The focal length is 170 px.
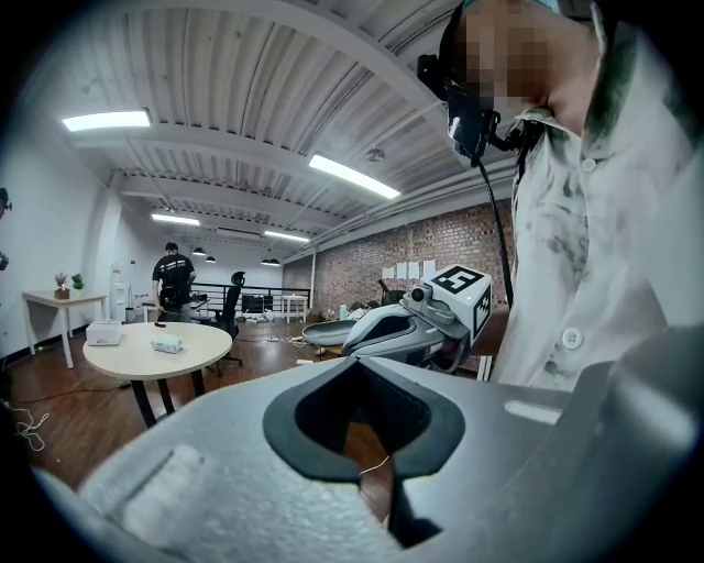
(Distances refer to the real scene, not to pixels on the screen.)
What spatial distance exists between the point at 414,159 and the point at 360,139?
80.0 cm

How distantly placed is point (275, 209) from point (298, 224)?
4.981 feet

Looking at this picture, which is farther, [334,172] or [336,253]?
[336,253]

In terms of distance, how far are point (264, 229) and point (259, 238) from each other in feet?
1.14

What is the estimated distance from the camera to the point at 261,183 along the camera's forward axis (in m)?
2.58

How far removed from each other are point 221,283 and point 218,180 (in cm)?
315.5

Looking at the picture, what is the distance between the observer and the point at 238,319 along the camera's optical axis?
413.3 centimetres

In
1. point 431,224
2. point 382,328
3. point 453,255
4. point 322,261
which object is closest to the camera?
point 382,328

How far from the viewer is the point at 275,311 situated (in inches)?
188.62

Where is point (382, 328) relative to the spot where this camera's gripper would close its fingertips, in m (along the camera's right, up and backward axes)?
(0.026, -0.003, -0.079)

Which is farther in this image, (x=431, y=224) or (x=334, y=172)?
(x=431, y=224)

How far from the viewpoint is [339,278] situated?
14.995 ft

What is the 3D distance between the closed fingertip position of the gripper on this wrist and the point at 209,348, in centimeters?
110.6

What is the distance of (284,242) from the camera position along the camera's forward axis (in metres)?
4.93

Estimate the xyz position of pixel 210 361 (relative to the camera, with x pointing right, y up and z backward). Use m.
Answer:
(-0.698, -0.397, -0.615)

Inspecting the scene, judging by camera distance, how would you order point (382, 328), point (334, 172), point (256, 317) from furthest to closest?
point (256, 317) > point (334, 172) > point (382, 328)

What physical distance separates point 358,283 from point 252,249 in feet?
11.85

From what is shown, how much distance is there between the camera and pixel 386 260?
126.68 inches

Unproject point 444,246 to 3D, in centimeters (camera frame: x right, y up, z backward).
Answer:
(136.5, 50.1, -227.6)

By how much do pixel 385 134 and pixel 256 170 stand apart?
6.845 feet

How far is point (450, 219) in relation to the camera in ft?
7.23

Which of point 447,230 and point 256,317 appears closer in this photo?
point 447,230

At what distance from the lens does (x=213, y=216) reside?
373.0 centimetres

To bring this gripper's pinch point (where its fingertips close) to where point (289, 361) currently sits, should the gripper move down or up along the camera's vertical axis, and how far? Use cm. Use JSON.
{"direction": "down", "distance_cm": 114.1}

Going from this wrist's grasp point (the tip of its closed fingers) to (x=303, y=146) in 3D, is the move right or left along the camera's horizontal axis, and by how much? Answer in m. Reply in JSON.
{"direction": "left", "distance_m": 0.669}

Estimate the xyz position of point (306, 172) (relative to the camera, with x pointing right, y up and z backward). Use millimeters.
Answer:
(-643, 1479, -1987)

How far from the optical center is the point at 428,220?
98.46 inches
